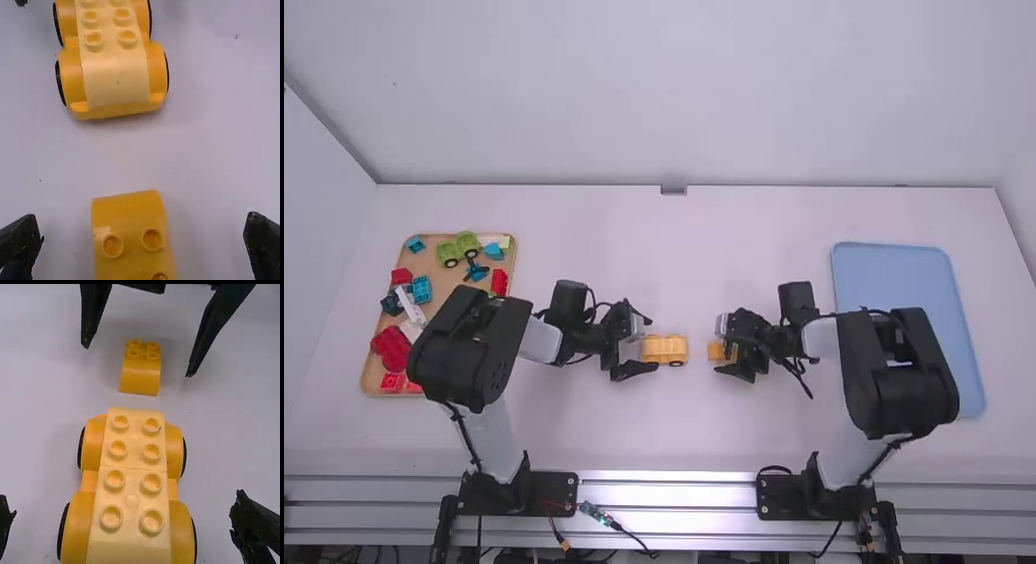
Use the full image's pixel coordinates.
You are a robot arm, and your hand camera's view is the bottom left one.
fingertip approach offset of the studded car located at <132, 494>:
0.007 m.
